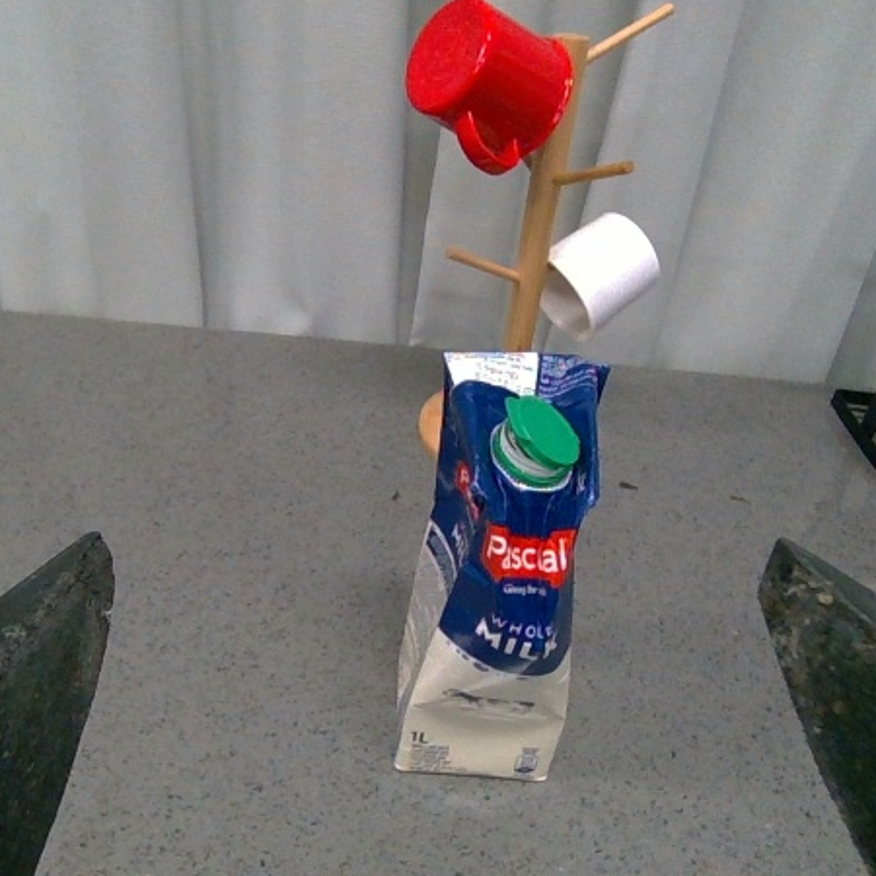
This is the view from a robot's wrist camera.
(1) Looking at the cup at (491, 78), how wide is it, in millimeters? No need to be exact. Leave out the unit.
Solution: 93
